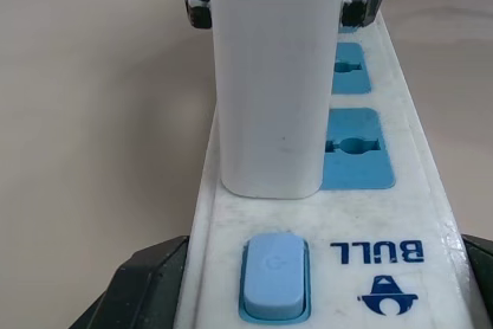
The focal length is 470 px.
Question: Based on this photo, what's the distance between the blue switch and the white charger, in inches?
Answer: 1.4

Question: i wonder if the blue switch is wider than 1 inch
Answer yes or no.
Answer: No

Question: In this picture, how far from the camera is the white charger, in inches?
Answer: 3.3

